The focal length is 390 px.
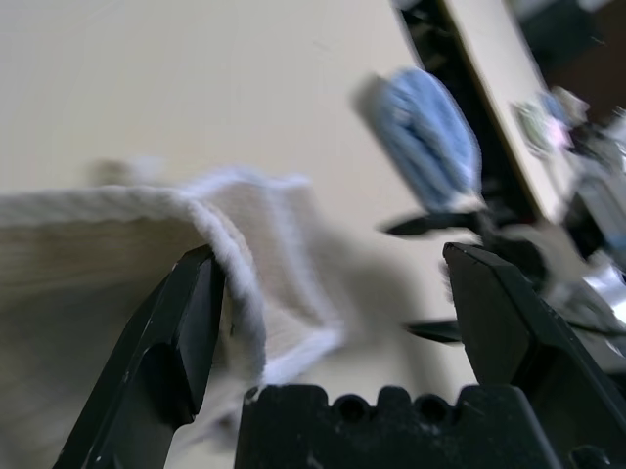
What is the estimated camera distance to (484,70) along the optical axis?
3.194 feet

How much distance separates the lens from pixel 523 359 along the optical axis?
0.260 feet

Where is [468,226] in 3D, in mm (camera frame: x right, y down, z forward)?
(122, -8, 305)

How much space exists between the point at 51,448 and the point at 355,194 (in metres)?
0.277

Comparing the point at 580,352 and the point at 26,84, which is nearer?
the point at 580,352

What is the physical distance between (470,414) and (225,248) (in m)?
0.079

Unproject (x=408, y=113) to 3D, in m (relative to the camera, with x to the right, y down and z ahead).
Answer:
(0.104, -0.135, 0.426)

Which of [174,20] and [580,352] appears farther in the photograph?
[174,20]

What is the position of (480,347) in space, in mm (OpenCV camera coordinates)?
(43, 28, 99)

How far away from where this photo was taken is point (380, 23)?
51.3 cm

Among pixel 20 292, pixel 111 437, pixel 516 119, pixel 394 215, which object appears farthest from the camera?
pixel 516 119

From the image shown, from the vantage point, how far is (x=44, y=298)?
162 mm

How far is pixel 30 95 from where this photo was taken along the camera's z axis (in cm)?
19.0

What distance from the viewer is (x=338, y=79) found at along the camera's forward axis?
1.302 ft

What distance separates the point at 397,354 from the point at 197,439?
0.188 metres

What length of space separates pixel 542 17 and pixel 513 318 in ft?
8.765

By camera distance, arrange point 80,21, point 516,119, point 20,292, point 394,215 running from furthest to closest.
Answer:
point 516,119 > point 394,215 > point 80,21 > point 20,292

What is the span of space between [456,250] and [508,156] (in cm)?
96.4

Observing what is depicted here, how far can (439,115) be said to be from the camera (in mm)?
436

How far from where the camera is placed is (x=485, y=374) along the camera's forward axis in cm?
9.5

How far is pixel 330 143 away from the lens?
352 mm

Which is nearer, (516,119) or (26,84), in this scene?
(26,84)

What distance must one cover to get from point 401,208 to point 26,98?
1.053 feet
